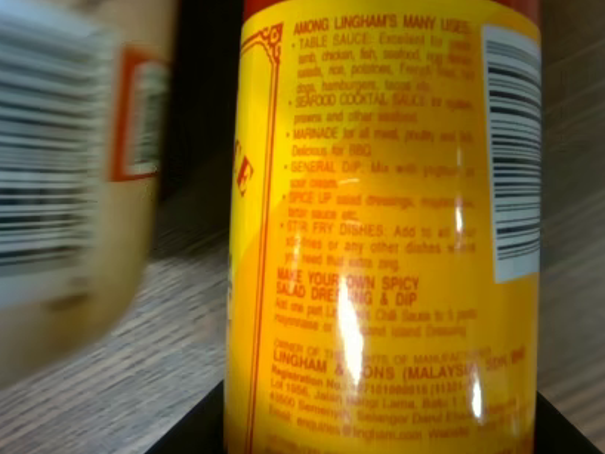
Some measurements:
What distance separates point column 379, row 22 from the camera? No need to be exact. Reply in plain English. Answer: That's 2 inches.
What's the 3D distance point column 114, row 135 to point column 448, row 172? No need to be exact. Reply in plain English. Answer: approx 2 inches
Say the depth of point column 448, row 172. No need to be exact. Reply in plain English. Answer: About 2 inches.
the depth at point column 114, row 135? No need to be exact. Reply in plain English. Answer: Approximately 3 inches.
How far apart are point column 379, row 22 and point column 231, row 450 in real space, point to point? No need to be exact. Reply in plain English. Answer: They're about 2 inches apart.
